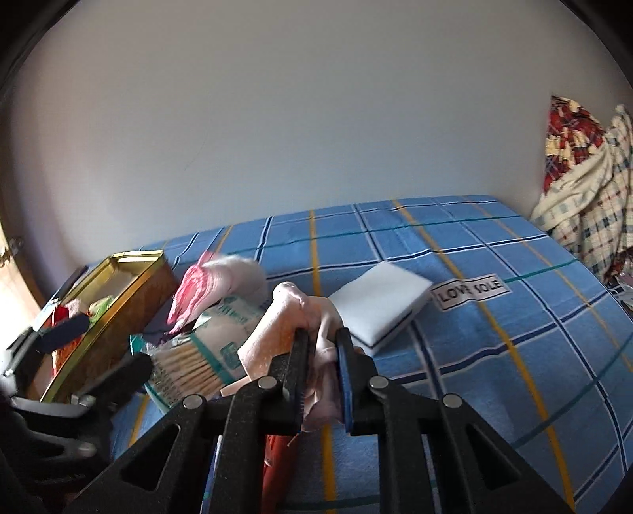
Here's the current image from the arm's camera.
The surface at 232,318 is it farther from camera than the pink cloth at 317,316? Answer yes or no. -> yes
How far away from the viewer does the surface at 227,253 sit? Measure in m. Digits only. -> 0.353
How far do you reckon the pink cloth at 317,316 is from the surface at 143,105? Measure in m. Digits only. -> 0.513
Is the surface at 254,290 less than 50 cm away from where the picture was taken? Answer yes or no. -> yes
